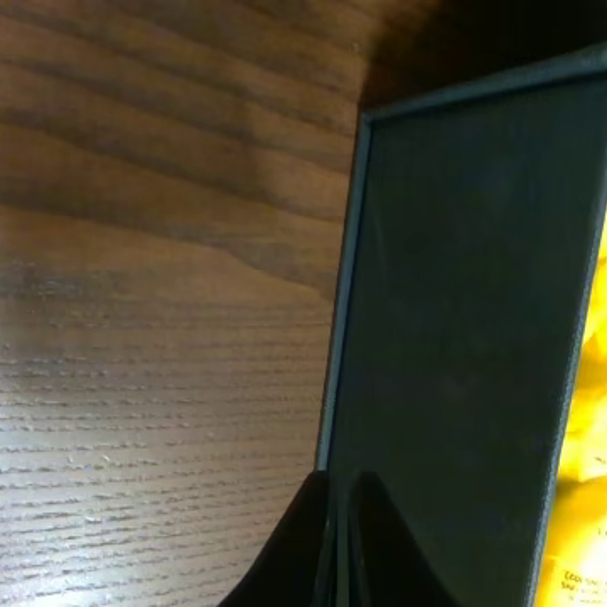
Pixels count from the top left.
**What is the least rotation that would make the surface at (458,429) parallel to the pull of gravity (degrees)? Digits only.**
1

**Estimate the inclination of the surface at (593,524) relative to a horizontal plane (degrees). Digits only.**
20

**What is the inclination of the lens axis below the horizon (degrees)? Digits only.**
62

